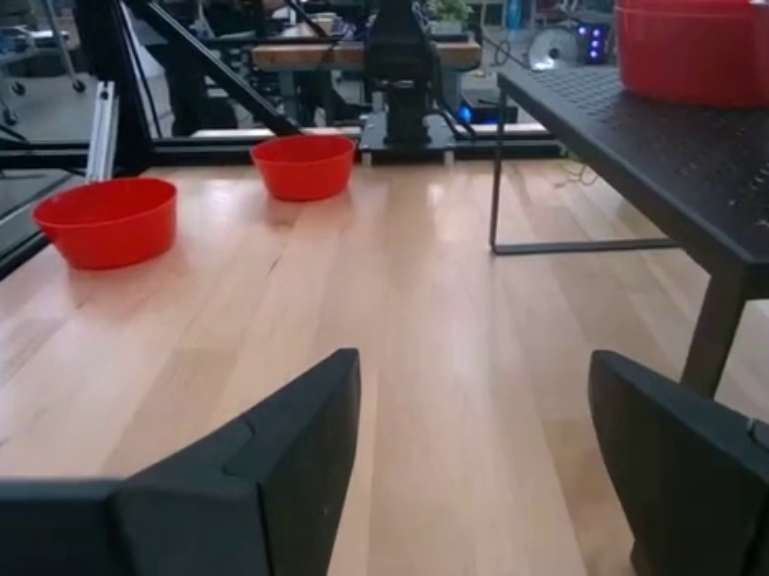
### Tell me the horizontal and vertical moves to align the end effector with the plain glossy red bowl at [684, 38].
13.4 cm right; 8.7 cm up

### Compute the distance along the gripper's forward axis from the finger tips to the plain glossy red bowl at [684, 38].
22.6 cm

